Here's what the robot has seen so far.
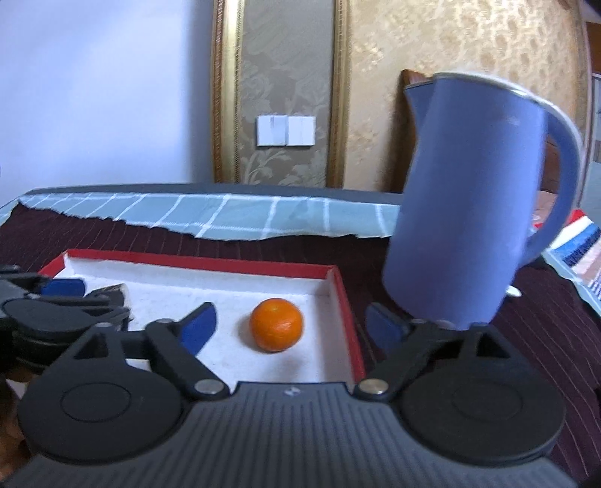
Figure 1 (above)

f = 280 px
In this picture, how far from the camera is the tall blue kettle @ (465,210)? 196 millimeters
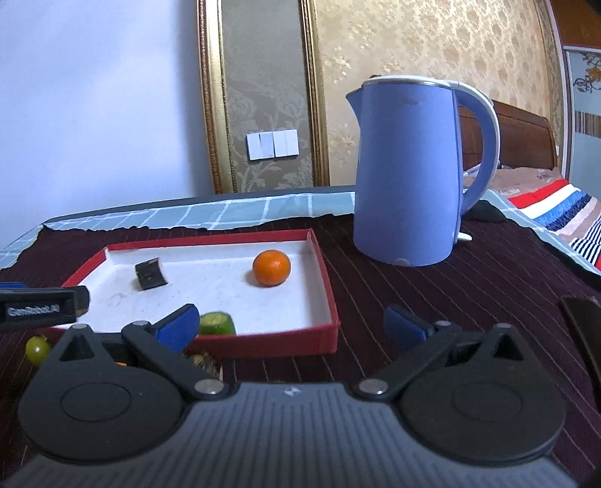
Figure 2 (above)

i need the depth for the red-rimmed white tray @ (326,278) 267 millimeters
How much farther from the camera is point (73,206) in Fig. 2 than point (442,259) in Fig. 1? 642 millimeters
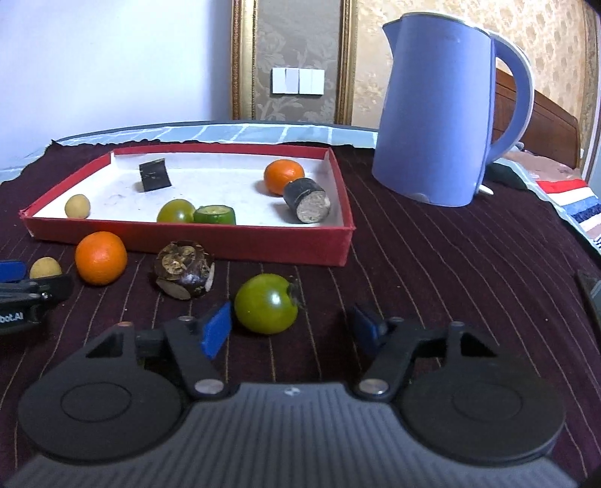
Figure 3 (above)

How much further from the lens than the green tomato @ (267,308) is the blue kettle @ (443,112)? 113 millimeters
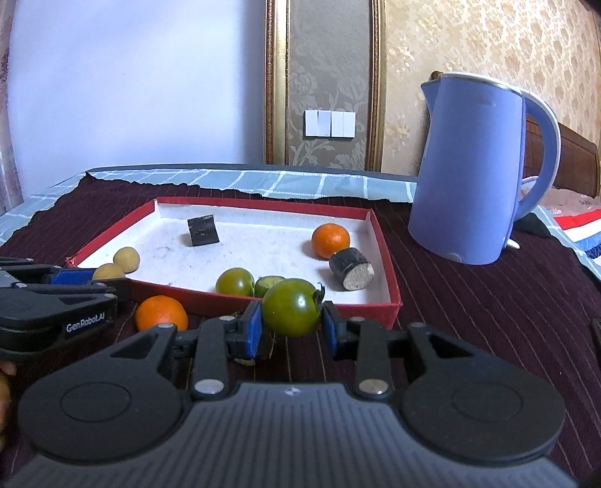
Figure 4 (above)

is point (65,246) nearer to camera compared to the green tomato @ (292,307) no
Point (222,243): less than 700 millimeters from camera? yes
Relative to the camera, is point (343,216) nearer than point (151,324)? no
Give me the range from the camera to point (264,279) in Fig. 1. 266 millimeters
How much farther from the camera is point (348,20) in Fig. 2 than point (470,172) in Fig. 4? 575 millimeters
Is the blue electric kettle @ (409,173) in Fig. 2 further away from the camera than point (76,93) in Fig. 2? no
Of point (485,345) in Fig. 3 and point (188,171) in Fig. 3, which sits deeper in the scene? point (188,171) in Fig. 3
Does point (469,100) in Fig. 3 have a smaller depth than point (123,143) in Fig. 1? yes
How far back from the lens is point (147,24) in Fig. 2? 693 millimeters
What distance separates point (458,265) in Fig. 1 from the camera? 211 millimeters
